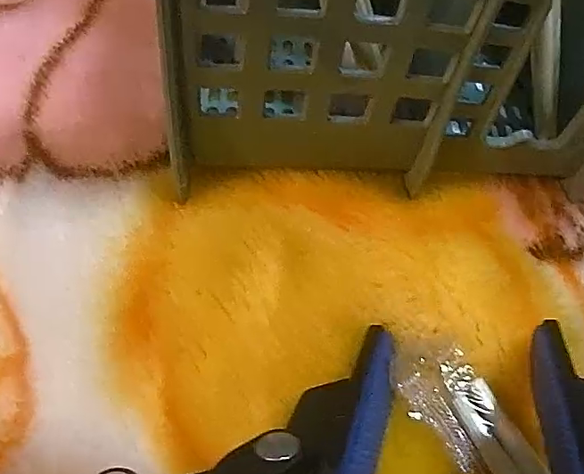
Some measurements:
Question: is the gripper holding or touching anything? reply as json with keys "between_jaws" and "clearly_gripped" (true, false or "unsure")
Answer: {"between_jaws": "something shiny, silvery and clear", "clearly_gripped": "unsure"}

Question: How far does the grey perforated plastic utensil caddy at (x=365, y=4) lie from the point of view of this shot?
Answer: Roughly 3.8 inches

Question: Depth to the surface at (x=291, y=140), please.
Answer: Roughly 5.0 inches

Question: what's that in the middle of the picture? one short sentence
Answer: it's a fuzzy yellow and orange patch of soft fabric, like a plush blanket.

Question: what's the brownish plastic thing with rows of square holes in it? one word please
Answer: basket

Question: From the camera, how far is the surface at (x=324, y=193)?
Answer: Roughly 5.4 inches

